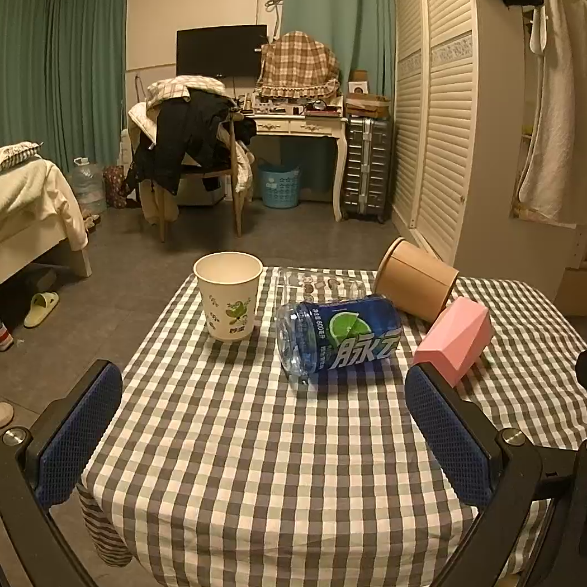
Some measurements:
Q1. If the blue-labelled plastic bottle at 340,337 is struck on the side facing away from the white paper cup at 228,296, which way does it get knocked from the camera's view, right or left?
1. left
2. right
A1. 1. left

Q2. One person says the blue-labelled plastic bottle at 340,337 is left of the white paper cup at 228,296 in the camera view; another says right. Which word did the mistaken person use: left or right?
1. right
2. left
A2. 2. left

